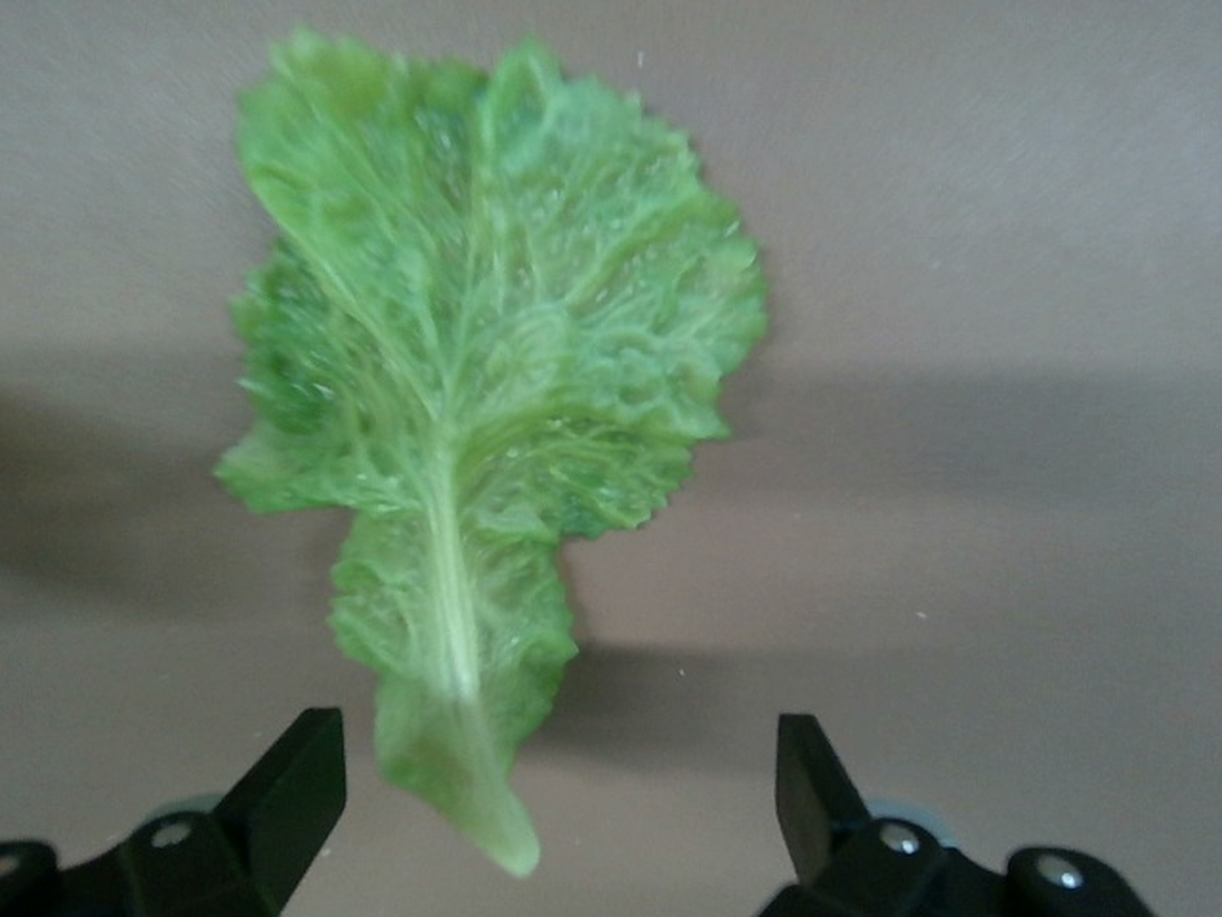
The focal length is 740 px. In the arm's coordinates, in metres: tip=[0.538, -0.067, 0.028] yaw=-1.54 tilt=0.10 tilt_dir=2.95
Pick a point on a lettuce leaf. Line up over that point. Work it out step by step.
Lettuce leaf: at (503, 306)
Spot straight below the gripper: (575, 665)
Error right in the picture: about -0.011 m
Error up in the picture: about 0.092 m
Picture right, in the arm's axes = (cos(yaw), sin(yaw)) = (cos(-1.54), sin(-1.54)) = (0.031, -1.000)
Picture up, in the arm's axes = (-sin(yaw), cos(yaw)) = (1.000, 0.031)
Move = error right * picture right + error up * picture up = -0.011 * (0.031, -1.000) + 0.092 * (1.000, 0.031) = (0.092, 0.014) m
Goal = tip + move = (0.538, -0.067) + (0.092, 0.014) = (0.630, -0.053) m
Distance to move = sqrt(0.092^2 + 0.014^2) = 0.093 m
Lined up already (within 0.02 m)? 0.093 >= 0.02, so no
